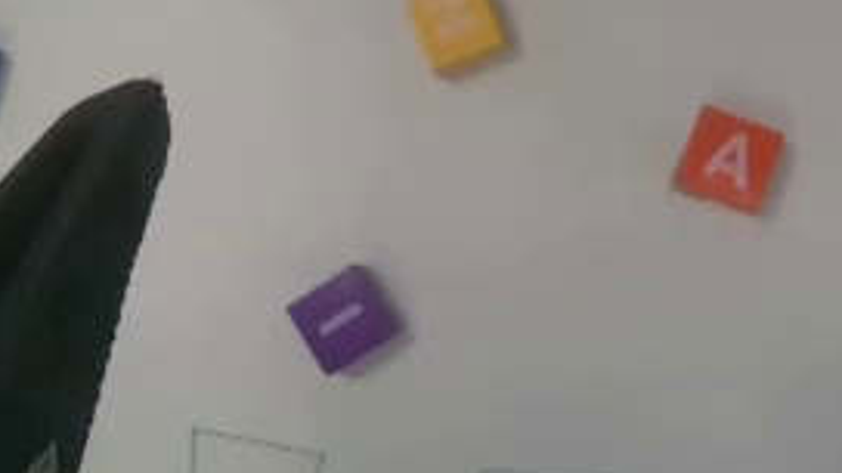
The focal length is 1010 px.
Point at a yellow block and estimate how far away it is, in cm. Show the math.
Position in the image: (459, 32)
Edge pixels: (419, 39), (493, 7)
Span in pixels = sqrt((493 - 419)^2 + (39 - 7)^2) = 81 px
Real span: about 2.9 cm
Distance = focal length * real span / span in pixels = 1010 * 2.9 / 81 = 36.2 cm
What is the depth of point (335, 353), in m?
0.360
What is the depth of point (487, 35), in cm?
36.3
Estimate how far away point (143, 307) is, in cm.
39.0
